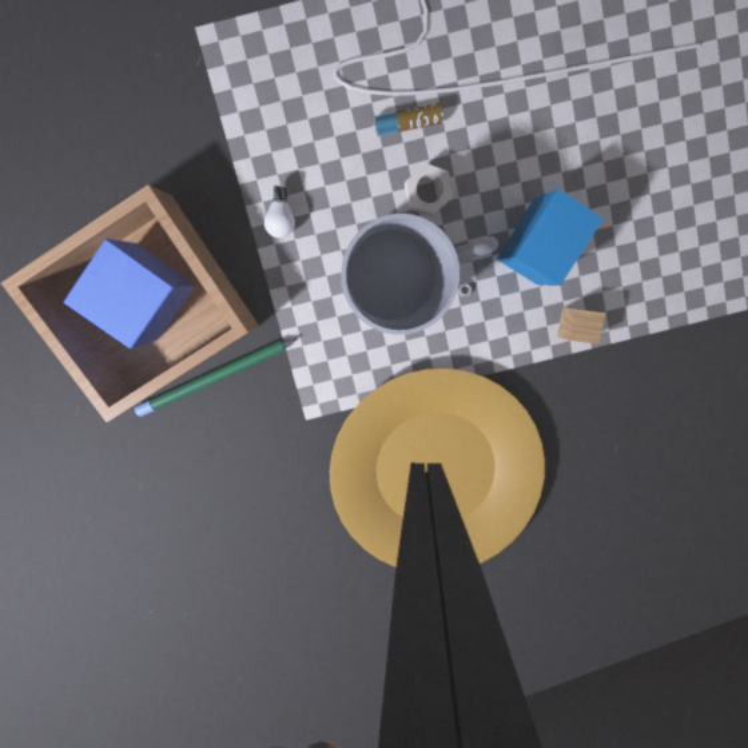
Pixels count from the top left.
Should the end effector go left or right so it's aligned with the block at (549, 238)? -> Right
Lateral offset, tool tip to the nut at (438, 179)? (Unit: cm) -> Right: 2.6 cm
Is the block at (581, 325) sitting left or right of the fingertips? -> Right
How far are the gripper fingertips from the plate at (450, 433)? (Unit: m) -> 0.301 m
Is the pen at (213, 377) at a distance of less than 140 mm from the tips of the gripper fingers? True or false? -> False
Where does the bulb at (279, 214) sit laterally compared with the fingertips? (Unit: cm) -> Left: 9.2 cm
